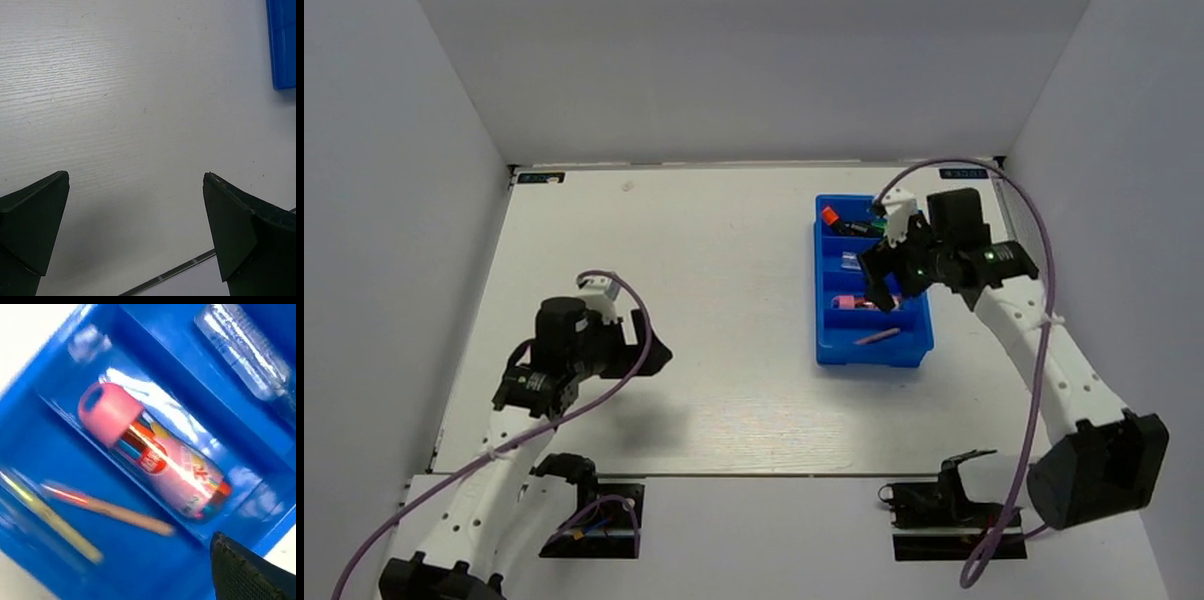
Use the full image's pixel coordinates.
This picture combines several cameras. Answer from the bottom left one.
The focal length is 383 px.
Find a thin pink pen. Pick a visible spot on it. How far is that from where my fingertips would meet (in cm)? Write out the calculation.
Where the fingertips would meet: pixel (102, 539), depth ≈ 14.9 cm
Thin pink pen: pixel (109, 508), depth ≈ 32.6 cm
Forward = object depth - fingertip depth = 32.6 - 14.9 = 17.7 cm
Right of the fingertips ≈ -0.2 cm
Down from the fingertips ≈ -0.6 cm
Distance = √(forward² + right² + down²) = √(17.7² + (-0.2)² + (-0.6)²) = 17.7 cm
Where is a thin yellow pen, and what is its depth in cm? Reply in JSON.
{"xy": [51, 515], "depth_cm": 32.5}
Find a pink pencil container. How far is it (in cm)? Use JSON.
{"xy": [153, 452], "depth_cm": 28.4}
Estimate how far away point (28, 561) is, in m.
0.26
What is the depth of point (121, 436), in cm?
28.5
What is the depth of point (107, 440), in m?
0.29
